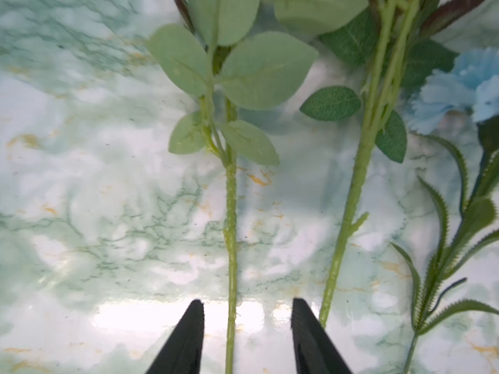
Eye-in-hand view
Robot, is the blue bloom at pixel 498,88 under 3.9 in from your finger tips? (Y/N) N
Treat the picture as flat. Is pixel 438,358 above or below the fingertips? below
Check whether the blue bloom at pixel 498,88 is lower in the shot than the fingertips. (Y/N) N
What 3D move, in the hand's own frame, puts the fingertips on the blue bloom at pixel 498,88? 4.3 in right / 2.9 in up / 1.8 in forward
